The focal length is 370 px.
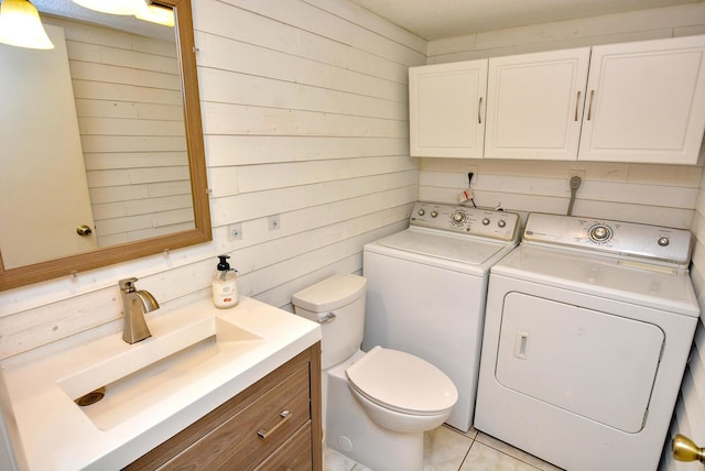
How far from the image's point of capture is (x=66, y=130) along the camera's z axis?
106cm

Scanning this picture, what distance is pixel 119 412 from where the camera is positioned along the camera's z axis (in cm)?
104

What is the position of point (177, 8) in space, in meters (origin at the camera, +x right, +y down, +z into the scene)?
(-0.56, -0.73, 1.20)

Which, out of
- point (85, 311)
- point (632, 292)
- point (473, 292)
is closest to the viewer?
point (85, 311)

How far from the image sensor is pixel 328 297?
177 cm

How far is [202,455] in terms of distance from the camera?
96 centimetres

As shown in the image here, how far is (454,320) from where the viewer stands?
1.94 m

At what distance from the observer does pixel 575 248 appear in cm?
205

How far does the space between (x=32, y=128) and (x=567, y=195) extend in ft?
8.05

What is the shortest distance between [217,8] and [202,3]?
60mm

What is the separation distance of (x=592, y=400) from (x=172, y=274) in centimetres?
185

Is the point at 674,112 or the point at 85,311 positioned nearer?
the point at 85,311

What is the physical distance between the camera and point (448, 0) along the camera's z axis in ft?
6.08

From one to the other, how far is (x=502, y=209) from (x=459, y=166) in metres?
0.41

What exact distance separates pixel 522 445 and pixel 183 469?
5.61 feet

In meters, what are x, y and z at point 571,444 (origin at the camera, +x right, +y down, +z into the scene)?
(1.03, 0.99, 1.77)

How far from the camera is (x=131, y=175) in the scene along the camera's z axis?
121 cm

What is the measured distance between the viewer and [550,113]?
1.93 m

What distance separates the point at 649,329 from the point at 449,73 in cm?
160

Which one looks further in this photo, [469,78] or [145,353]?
[469,78]

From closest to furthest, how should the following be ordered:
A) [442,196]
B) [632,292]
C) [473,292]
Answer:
[632,292] < [473,292] < [442,196]

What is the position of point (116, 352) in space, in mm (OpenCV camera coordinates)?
(-697, 346, 1105)
